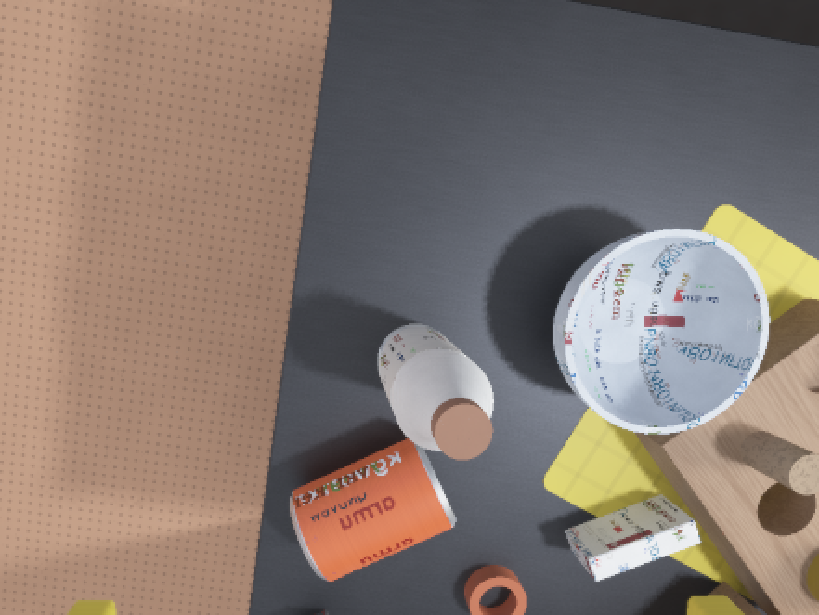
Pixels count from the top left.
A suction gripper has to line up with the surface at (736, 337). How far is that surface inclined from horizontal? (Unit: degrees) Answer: approximately 80 degrees
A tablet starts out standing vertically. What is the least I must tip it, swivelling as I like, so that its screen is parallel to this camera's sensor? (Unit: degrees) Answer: approximately 80 degrees
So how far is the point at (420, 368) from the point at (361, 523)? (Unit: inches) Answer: approximately 6 in
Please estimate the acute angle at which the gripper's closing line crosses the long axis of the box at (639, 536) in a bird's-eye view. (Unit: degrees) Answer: approximately 21 degrees
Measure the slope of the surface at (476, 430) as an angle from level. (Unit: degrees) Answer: approximately 0 degrees
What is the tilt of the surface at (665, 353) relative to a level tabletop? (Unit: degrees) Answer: approximately 41 degrees
